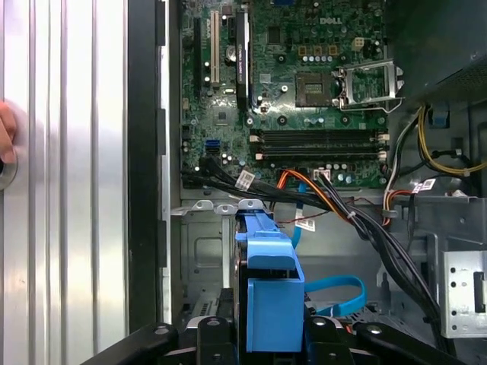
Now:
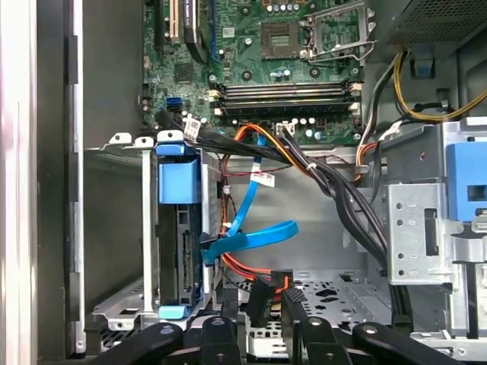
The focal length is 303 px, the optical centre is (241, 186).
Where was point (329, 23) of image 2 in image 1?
[358, 75]
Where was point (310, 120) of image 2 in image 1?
[343, 166]
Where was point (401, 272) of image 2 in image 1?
[454, 327]
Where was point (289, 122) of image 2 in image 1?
[325, 168]
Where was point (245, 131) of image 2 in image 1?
[286, 178]
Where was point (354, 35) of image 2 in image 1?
[381, 86]
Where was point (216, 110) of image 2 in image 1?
[257, 155]
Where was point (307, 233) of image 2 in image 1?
[334, 267]
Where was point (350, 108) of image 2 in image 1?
[379, 156]
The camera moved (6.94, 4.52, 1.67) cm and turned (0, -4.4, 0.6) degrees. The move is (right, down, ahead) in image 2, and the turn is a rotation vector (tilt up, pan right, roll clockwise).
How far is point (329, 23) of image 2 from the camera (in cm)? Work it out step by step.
In image 1: (358, 75)
Lens distortion: small
Without the rotation = (358, 75) rotated by (0, 4.4, -0.6) degrees = (384, 70)
Shift in x = 384 − 329 = 55 px
Pixels from centre = 384 − 241 = 143 px
Depth = (focal length × move right − pixels from centre × move ahead) / shift = (303 × 6.94 − 143 × 1.67) / 55 = (2102.82 − 238.81) / 55 = 1864.01 / 55 = 33.9 cm
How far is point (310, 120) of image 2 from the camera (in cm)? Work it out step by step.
In image 1: (343, 166)
Lens distortion: small
Without the rotation = (343, 166) rotated by (0, 4.4, -0.6) degrees = (369, 164)
Shift in x = 369 − 310 = 59 px
Pixels from centre = 369 − 241 = 128 px
Depth = (focal length × move right − pixels from centre × move ahead) / shift = (303 × 6.94 − 128 × 1.67) / 59 = (2102.82 − 213.76) / 59 = 1889.06 / 59 = 32.0 cm
